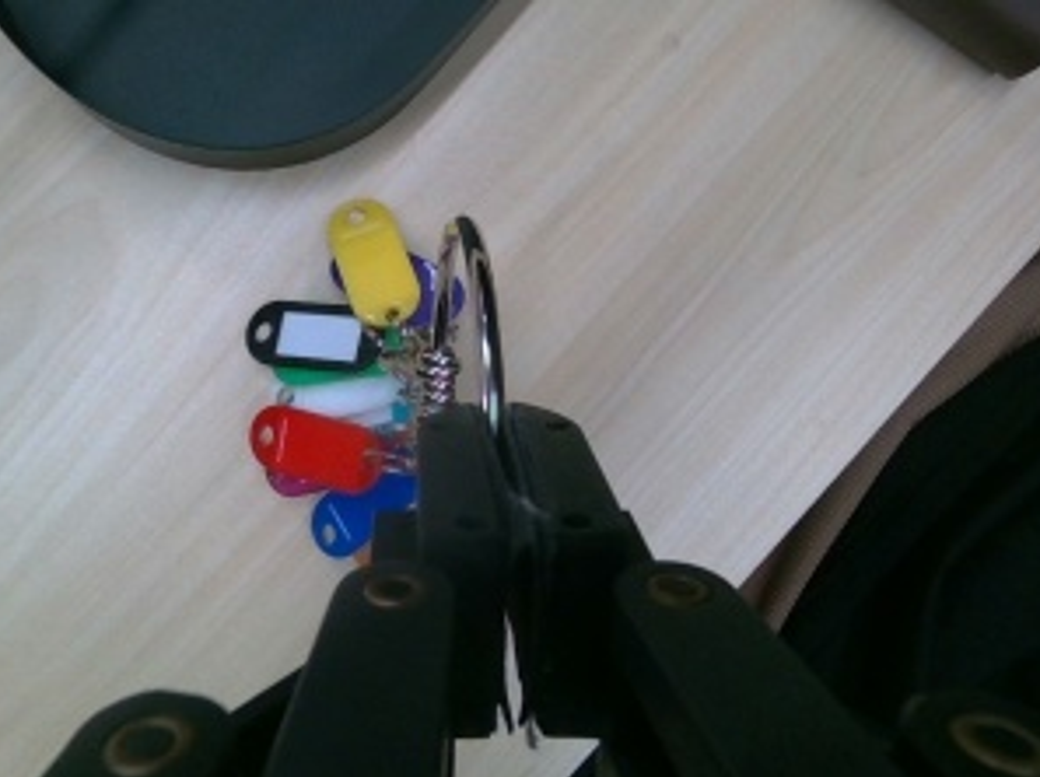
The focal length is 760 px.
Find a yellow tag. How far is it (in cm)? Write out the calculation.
Position in the image: (365, 239)
Edge pixels: (340, 275), (403, 252)
Apparent size = sqrt((403 - 340)^2 + (275 - 252)^2) = 67 px
True size: about 2.1 cm
Depth = focal length * true size / apparent size = 760 * 2.1 / 67 = 23.8 cm
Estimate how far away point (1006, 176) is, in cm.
27.2
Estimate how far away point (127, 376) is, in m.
0.245
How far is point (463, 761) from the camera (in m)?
0.270
